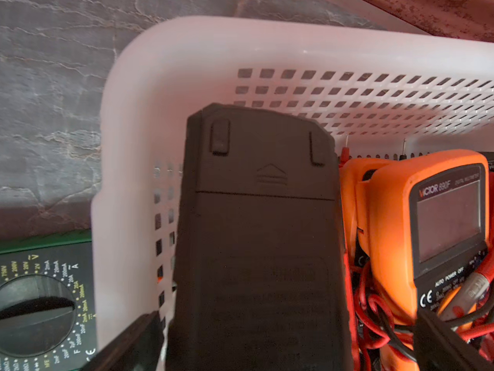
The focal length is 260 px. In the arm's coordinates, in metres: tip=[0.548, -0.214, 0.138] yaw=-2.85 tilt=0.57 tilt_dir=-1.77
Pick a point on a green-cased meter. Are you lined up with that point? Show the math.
Green-cased meter: pixel (7, 333)
Where the gripper would land: (286, 325)
Error right in the image ≈ -0.135 m
Error up in the image ≈ -0.029 m
Image right, in the arm's axes = (cos(yaw), sin(yaw)) = (cos(-2.85), sin(-2.85)) = (-0.958, -0.287)
Image up, in the arm's axes = (-sin(yaw), cos(yaw)) = (0.287, -0.958)
Move = error right · image right + error up · image up = -0.135 · (-0.958, -0.287) + (-0.029) · (0.287, -0.958) = (0.121, 0.067) m
Target = tip + move = (0.548, -0.214) + (0.121, 0.067) = (0.669, -0.147) m
Distance to move = √(0.121² + 0.067²) = 0.138 m
Lined up (within 0.02 m)? 0.138 ≥ 0.02, so no
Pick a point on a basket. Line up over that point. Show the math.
Basket: pixel (441, 93)
Where the gripper would land: (286, 325)
Error right in the image ≈ 0.116 m
Error up in the image ≈ 0.101 m
Image right, in the arm's axes = (cos(yaw), sin(yaw)) = (cos(-2.85), sin(-2.85)) = (-0.958, -0.287)
Image up, in the arm's axes = (-sin(yaw), cos(yaw)) = (0.287, -0.958)
Move = error right · image right + error up · image up = 0.116 · (-0.958, -0.287) + 0.101 · (0.287, -0.958) = (-0.082, -0.130) m
Target = tip + move = (0.548, -0.214) + (-0.082, -0.130) = (0.466, -0.344) m
Distance to move = √((-0.082)² + (-0.130)²) = 0.154 m
Already lined up (within 0.02 m)? 0.154 ≥ 0.02, so no
